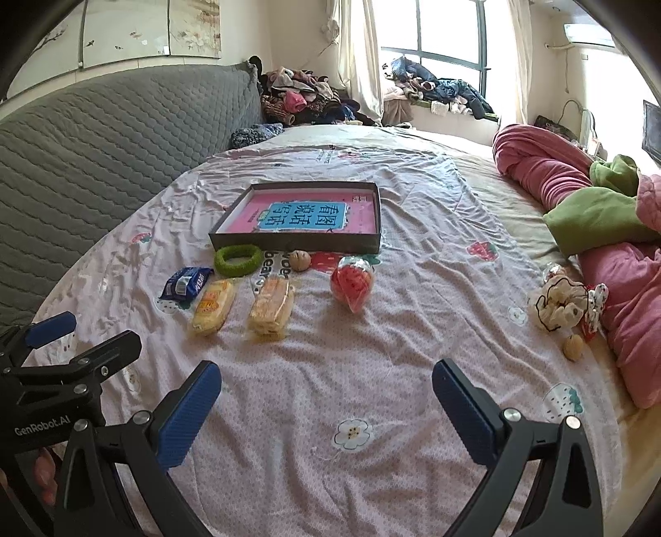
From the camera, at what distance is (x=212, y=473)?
0.162 meters

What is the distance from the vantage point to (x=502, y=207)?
21.14 inches

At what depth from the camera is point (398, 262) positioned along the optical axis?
1.209ft

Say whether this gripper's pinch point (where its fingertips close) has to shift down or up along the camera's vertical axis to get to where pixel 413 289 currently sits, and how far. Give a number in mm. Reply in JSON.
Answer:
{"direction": "up", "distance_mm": 35}

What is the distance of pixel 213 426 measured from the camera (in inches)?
7.69

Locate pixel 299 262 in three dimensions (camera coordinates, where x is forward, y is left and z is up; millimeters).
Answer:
(365, 42, 38)

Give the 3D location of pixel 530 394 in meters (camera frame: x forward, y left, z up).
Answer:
(0.190, -0.218, -0.114)

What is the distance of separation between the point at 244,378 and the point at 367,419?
126 mm

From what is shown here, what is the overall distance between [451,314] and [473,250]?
0.581 feet

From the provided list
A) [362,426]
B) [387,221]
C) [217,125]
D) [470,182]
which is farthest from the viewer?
[217,125]

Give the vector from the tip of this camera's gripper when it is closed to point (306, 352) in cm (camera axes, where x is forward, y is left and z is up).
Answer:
(13.1, 2.4, -3.0)

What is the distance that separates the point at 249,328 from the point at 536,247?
22.47 inches

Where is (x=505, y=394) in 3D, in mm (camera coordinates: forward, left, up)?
(198, -182, -109)

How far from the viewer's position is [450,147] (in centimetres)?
104.1

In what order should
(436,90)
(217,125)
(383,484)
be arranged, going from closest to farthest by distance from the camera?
(383,484) → (217,125) → (436,90)

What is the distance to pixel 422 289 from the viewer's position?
1.070 feet

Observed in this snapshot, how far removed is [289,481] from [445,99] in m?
3.134

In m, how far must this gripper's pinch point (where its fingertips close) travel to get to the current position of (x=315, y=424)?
0.110

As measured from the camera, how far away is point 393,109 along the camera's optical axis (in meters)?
2.090

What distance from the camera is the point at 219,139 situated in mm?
1069

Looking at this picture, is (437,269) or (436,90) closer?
(437,269)

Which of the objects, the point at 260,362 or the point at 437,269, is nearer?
the point at 260,362

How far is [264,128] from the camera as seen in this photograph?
1.243 meters

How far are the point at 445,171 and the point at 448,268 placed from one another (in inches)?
20.33

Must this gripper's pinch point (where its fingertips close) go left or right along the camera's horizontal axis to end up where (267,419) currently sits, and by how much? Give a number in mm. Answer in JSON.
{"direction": "left", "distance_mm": 56}

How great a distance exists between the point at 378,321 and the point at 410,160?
71.2cm

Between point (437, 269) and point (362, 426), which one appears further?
point (437, 269)
